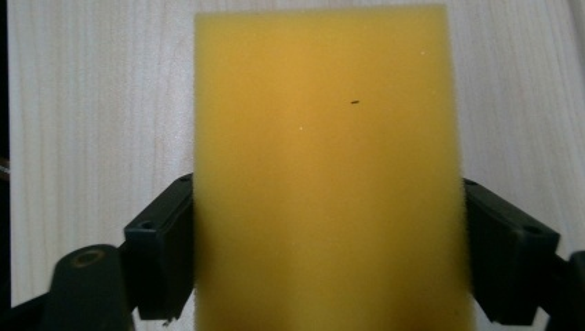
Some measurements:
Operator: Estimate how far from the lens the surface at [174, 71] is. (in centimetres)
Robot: ~12 centimetres
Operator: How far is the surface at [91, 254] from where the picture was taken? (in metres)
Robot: ~0.06 metres
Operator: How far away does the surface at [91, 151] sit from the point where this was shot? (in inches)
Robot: ~4 inches
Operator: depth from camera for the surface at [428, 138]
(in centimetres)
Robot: ~7 centimetres
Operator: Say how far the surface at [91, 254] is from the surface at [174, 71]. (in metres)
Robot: ~0.08 metres
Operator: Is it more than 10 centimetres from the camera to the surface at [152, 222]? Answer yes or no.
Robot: no
